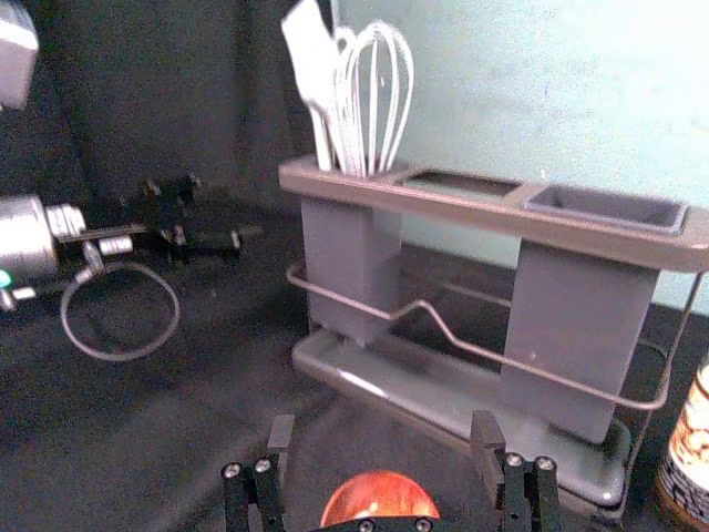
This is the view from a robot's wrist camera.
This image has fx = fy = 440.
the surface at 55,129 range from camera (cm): 64.5
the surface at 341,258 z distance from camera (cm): 29.4
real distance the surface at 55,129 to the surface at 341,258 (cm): 59.5
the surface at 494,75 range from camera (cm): 72.2
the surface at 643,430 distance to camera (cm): 22.7
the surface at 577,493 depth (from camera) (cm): 23.5
